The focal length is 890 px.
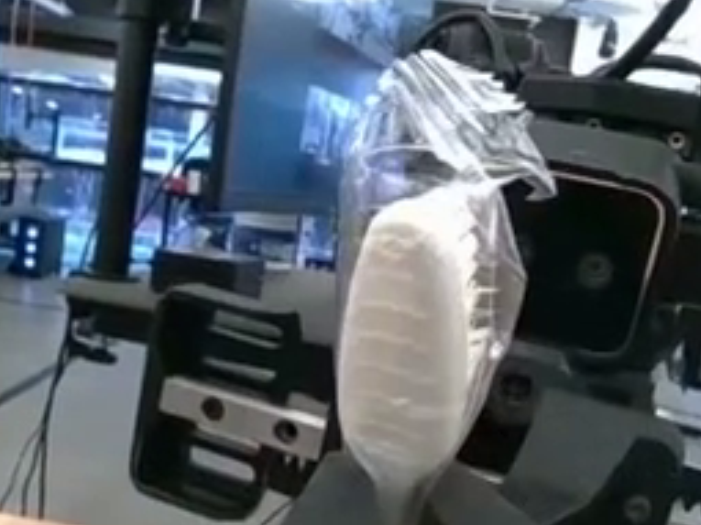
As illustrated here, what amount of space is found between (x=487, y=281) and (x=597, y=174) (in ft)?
0.38

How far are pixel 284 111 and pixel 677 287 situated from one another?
0.86m

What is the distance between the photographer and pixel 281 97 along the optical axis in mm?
1026

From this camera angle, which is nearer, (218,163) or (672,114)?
(672,114)

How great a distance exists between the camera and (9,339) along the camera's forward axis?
4748mm

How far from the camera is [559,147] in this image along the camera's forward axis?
0.707 ft

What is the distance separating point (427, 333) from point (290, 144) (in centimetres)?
98.0

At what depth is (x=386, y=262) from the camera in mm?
94

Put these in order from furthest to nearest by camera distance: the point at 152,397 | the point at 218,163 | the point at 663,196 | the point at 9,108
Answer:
the point at 9,108 → the point at 218,163 → the point at 152,397 → the point at 663,196

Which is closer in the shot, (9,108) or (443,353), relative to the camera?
(443,353)

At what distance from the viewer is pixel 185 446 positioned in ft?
0.77

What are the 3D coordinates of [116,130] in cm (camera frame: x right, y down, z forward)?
(-29.8, -16.6, 113.4)

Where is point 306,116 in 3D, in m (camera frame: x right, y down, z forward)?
(-0.055, -0.176, 1.102)

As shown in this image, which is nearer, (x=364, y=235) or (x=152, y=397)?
(x=364, y=235)

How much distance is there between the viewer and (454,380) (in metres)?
0.09

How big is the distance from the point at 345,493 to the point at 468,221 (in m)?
0.03

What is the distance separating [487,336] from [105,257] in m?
1.09

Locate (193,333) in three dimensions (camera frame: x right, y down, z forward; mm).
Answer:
(-41, 19, 231)

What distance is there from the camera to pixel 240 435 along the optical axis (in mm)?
220

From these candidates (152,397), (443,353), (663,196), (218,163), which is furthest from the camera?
(218,163)

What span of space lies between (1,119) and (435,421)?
19.267ft

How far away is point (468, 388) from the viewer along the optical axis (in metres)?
0.09

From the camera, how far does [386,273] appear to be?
0.09 metres
